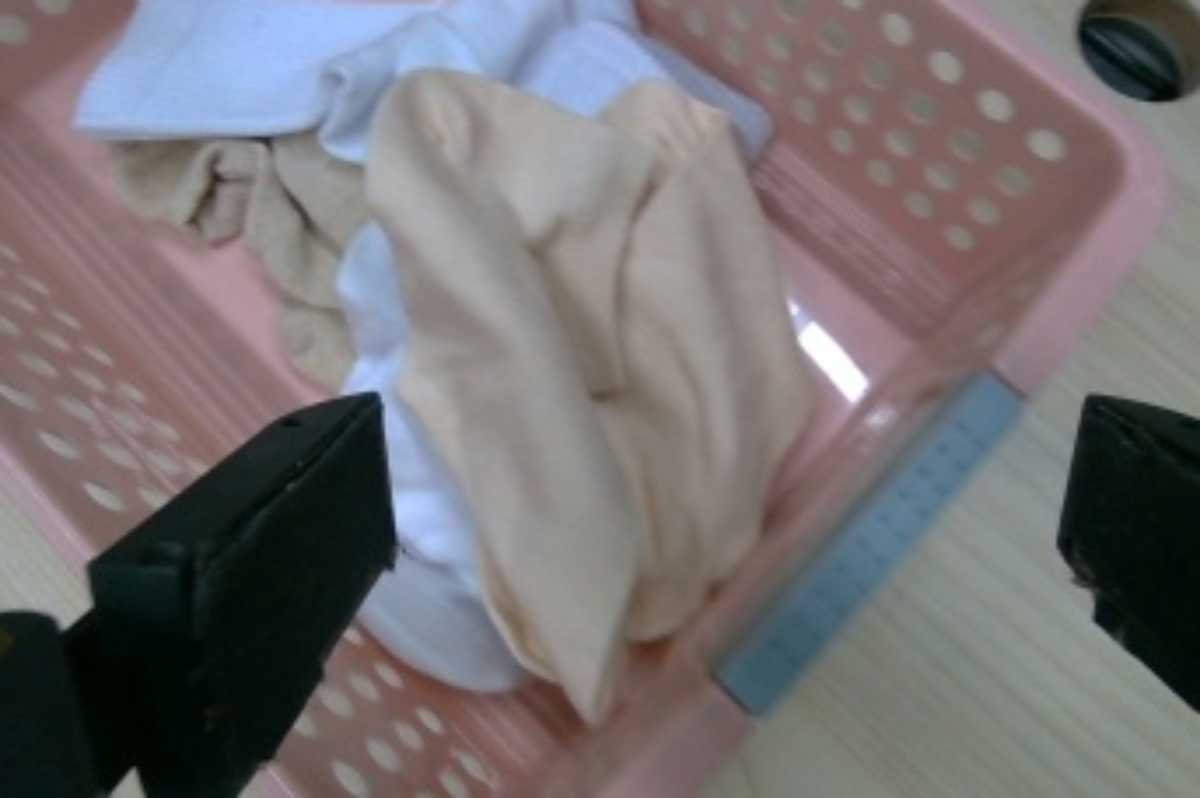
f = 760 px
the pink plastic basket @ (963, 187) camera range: 0.204 m
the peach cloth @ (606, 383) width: 0.099 m
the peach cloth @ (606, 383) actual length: 0.141 m
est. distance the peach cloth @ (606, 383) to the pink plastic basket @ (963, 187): 0.109 m
